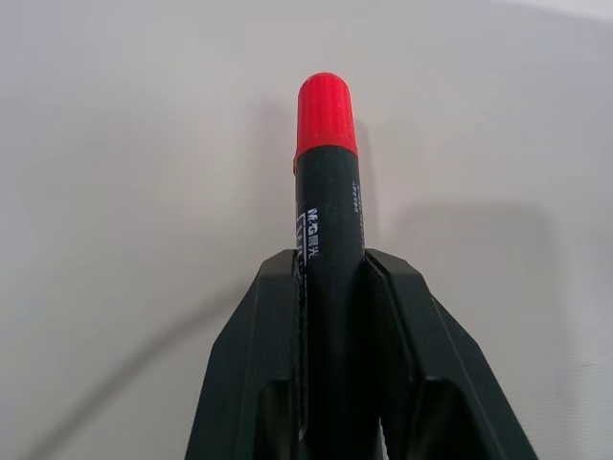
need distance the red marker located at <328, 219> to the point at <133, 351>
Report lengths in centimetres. Close to 6.2 cm.
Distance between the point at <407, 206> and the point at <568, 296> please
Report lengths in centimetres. Looks like 5.3 cm.
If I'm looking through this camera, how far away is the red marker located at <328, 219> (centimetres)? Maybe 9.2 cm.
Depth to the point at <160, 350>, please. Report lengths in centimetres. The camera is 9.9 cm from the point at <160, 350>.
